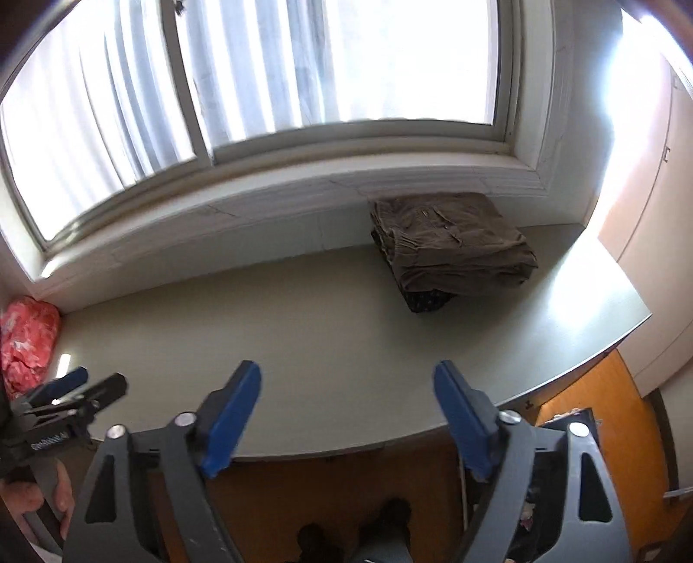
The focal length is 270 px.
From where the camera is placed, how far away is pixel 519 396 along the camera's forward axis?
344 millimetres

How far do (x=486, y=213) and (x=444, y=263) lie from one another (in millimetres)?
182

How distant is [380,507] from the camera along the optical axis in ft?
2.079

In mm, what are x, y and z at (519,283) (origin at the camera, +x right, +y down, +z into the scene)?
(302, -14, 393)

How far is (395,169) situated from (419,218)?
0.425ft

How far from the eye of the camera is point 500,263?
0.366 m

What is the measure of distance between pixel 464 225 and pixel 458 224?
1.1cm

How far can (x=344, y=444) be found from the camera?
0.328m

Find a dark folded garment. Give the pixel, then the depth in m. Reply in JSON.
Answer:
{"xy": [427, 299], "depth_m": 0.413}

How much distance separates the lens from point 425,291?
0.403 meters

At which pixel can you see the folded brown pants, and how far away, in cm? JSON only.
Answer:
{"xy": [451, 243], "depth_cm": 35.5}

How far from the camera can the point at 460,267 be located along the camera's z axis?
0.369m

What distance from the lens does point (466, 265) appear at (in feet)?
1.208

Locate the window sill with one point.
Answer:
[303, 191]

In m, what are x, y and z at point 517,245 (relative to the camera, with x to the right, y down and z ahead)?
(0.287, -0.077, 0.373)

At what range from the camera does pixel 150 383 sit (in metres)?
0.406

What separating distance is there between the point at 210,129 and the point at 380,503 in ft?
3.713
